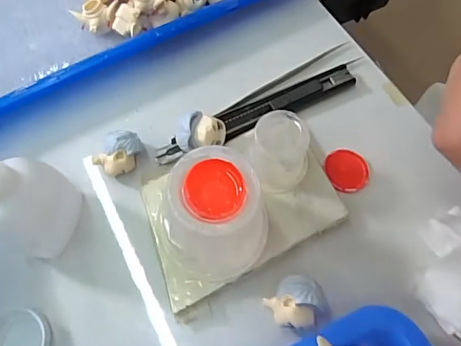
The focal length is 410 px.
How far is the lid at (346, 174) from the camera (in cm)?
24.4
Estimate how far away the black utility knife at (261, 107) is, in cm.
26.1
